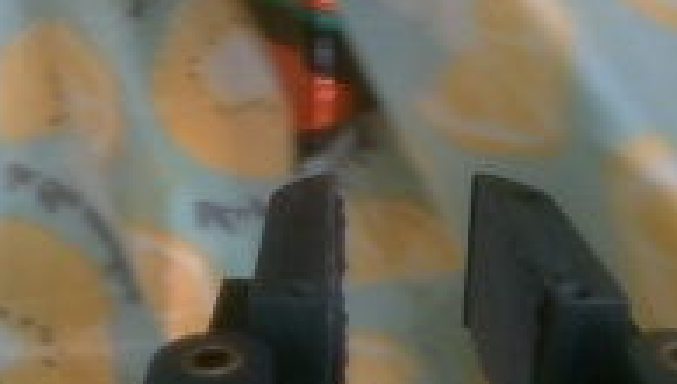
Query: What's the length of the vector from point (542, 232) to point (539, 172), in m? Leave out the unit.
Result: 0.026
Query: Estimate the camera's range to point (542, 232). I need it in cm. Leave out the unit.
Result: 8.5
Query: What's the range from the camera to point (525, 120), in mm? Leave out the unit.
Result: 107
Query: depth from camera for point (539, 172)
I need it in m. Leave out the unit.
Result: 0.110
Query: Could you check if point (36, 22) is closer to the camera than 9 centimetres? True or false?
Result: False.
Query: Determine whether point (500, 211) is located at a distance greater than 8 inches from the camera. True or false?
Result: False.
